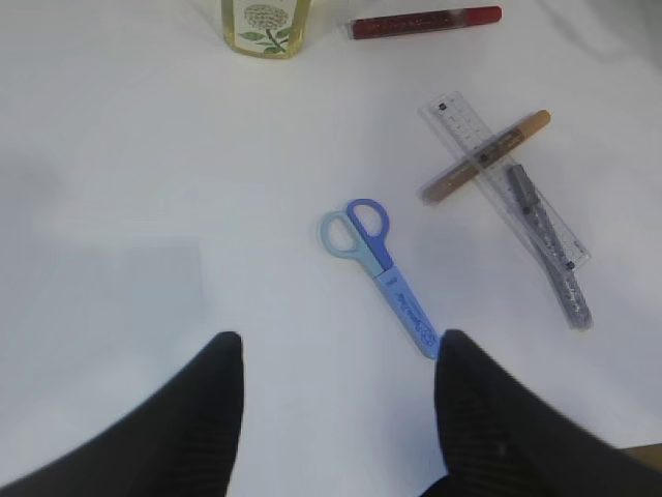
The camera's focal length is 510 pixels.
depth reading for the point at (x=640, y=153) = 43 cm
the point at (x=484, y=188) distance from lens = 39 cm
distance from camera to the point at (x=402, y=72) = 41 cm
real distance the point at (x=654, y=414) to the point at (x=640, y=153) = 21 cm
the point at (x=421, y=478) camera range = 33 cm
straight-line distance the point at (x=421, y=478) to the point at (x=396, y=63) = 30 cm
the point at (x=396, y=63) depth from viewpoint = 41 cm
